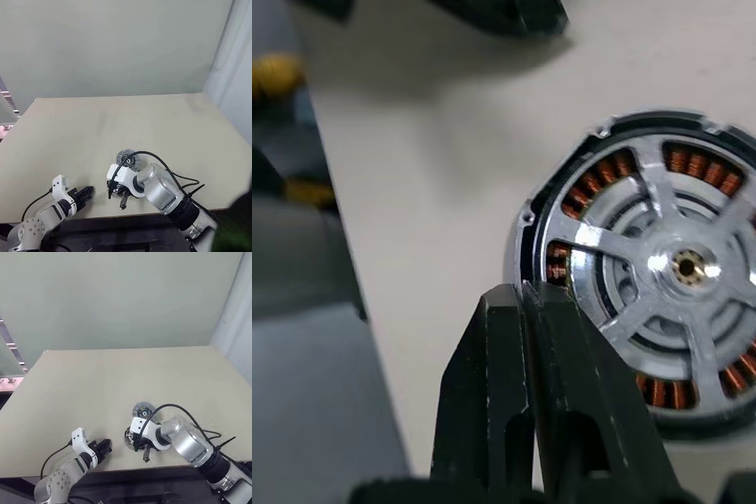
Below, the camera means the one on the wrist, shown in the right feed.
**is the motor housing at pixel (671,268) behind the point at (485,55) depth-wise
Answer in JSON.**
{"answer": false}

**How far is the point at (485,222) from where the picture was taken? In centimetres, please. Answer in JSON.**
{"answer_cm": 15.0}

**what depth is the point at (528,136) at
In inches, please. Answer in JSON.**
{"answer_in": 6.2}

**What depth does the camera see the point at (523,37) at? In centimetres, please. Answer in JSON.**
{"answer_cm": 16.5}

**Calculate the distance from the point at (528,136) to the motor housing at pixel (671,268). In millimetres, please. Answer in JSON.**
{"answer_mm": 72}

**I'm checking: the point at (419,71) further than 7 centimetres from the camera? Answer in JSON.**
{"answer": true}

